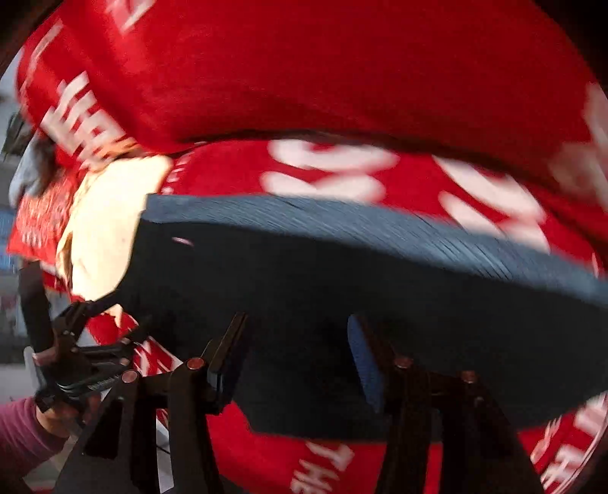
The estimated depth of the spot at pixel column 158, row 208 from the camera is 30cm.
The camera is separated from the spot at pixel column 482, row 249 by 15cm.
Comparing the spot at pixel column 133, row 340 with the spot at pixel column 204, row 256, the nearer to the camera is the spot at pixel column 133, row 340.
